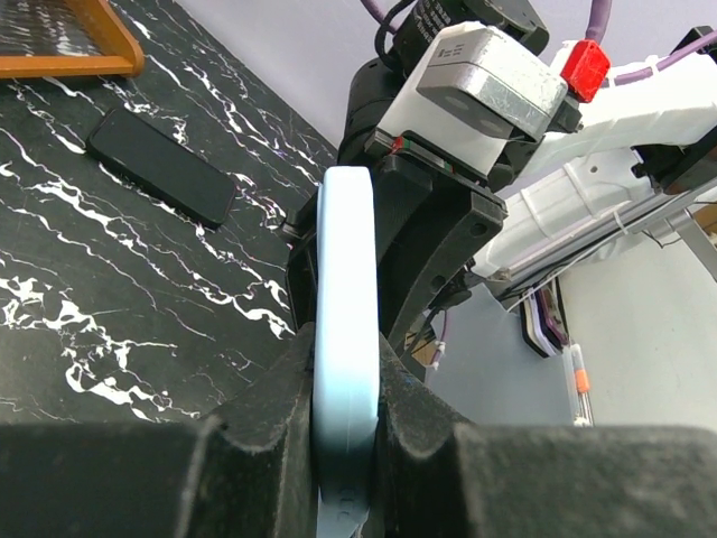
Question: What is the Euclidean distance between the point at (361, 92) and the point at (548, 201) (cm)?
Answer: roughly 29.1 cm

Question: Depth estimate for the point at (441, 326), please. Give it in cm.
Answer: 72.4 cm or so.

Question: For this image, determine the depth of the point at (548, 201). Give it in cm.
Answer: Close to 50.2 cm.

Question: Depth estimate for the point at (571, 121), please. Give it in cm.
Answer: The camera is 18.7 cm from the point at (571, 121).

